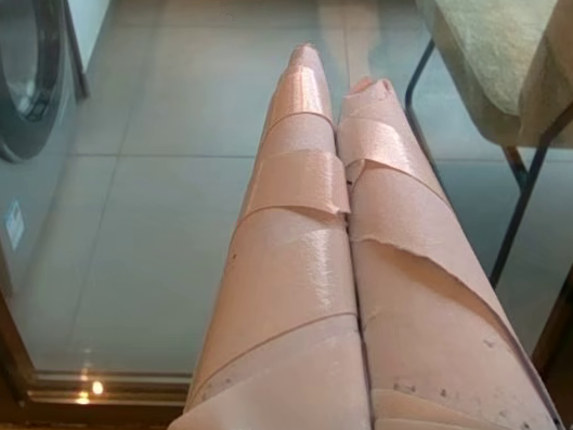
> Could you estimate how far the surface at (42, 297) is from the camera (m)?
about 1.075 m
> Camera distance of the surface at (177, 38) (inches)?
about 29.2 in
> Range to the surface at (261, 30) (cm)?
about 74.2 cm
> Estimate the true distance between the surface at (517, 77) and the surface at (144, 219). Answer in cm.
about 51.3 cm
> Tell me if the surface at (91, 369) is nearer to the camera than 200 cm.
yes
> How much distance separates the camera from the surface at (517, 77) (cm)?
about 80.2 cm
